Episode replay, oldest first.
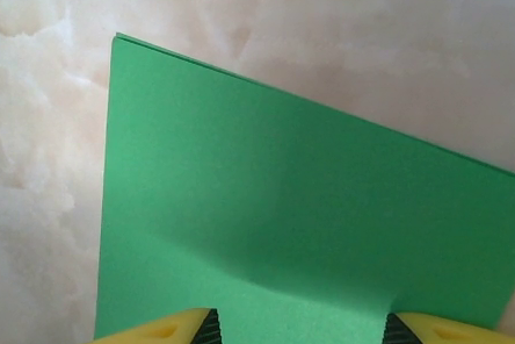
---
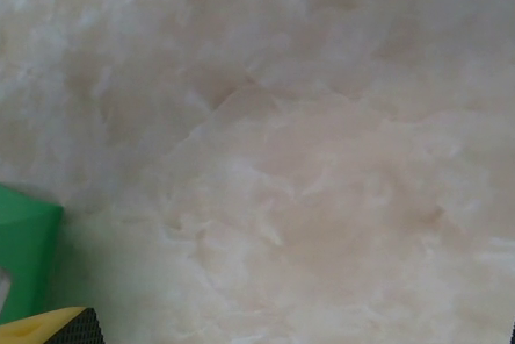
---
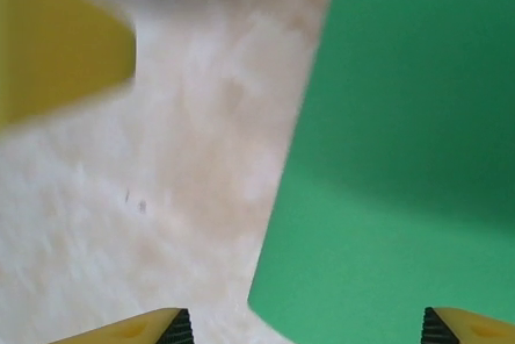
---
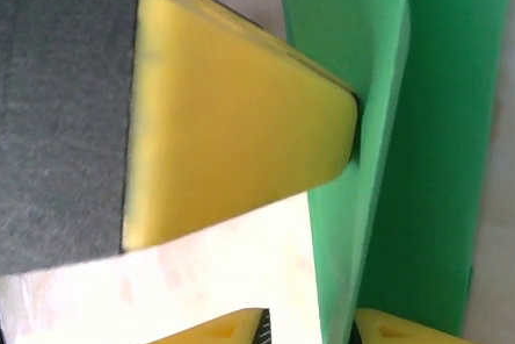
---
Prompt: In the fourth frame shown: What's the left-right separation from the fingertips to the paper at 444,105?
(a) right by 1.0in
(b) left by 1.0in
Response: a

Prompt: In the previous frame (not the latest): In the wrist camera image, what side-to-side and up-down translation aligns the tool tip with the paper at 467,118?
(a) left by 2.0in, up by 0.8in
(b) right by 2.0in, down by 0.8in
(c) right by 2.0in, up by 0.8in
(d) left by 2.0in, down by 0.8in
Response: c

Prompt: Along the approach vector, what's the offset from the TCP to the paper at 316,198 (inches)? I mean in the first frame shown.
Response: 0.4in

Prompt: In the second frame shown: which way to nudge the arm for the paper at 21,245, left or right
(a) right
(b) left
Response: b

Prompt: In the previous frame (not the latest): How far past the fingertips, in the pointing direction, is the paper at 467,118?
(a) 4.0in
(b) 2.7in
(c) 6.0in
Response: b

